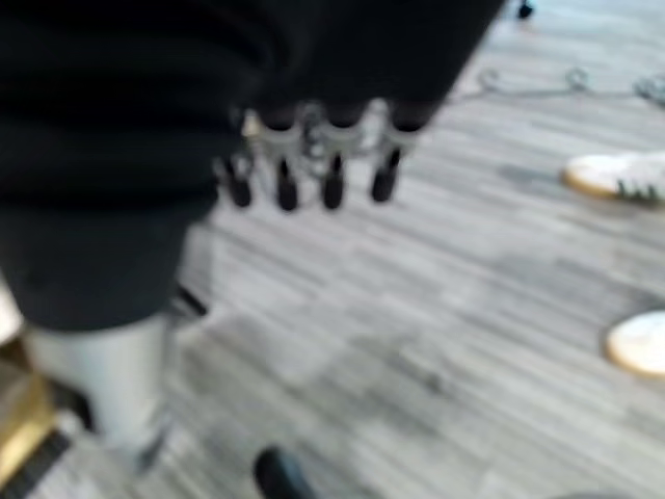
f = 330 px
Operator: Work out how far pixel <637, 409> is from the camera's viewpoint. I need it in meters.
Robot: 0.498 meters
Operator: Identify the one closer to the camera: pixel <142, 211> or pixel <511, 248>.
Robot: pixel <142, 211>
Operator: Distance of pixel <511, 248> relative to pixel <175, 317>? I need it in meters.
Robot: 0.752 meters
Operator: Looking at this photo, is pixel <564, 158> or pixel <466, 439> farther from where the picture was taken?
Robot: pixel <564, 158>
Operator: Please give distance of pixel <637, 409> from pixel <564, 158>. I need it in meters.
Robot: 0.654 meters
Operator: I'd like the distance from the camera to pixel <241, 342>. I need it in meters.
Robot: 0.664 meters
Operator: Is pixel <175, 317> out past 2 meters from the camera?
Robot: no
